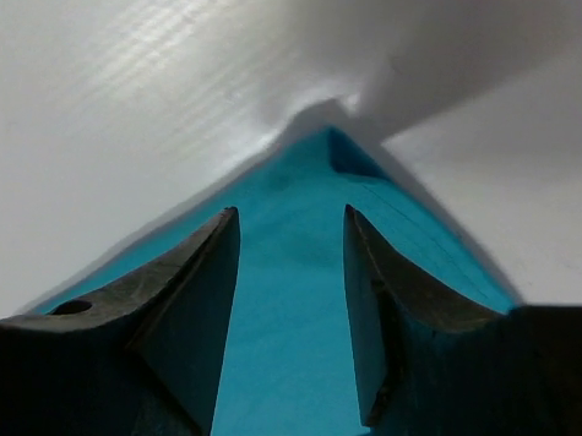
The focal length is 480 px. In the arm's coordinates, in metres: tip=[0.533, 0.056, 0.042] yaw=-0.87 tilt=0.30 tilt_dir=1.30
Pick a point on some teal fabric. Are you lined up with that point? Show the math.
Teal fabric: at (287, 398)
Going straight down, the gripper lands at: (302, 178)
Offset right in the image ~ -0.011 m
Offset up in the image ~ -0.159 m
Image right, in the arm's axes = (cos(yaw), sin(yaw)) = (cos(-0.87), sin(-0.87)) = (0.645, -0.764)
Image up, in the arm's axes = (-sin(yaw), cos(yaw)) = (0.764, 0.645)
Move = offset right * image right + offset up * image up = -0.011 * (0.645, -0.764) + (-0.159) * (0.764, 0.645) = (-0.129, -0.094) m
Goal = tip + move = (0.533, 0.056) + (-0.129, -0.094) = (0.404, -0.038) m
Length of the move = sqrt((-0.129)**2 + (-0.094)**2) = 0.160 m
Lined up (within 0.02 m)? 0.160 >= 0.02, so no
